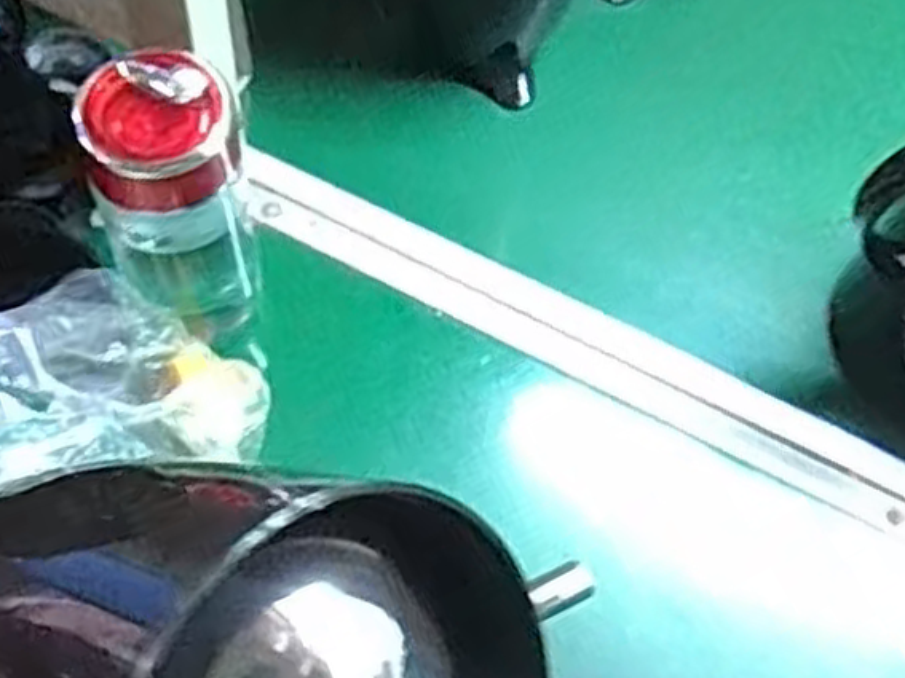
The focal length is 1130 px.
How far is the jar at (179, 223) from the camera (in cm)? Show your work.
Opposite edges: (173, 49), (216, 350)
Actual size ≈ 14.7 cm
Size in the image = sqrt((216 - 173)^2 + (350 - 49)^2) = 304 px
Depth = focal length * actual size / size in the image = 1130 * 14.7 / 304 = 54.6 cm
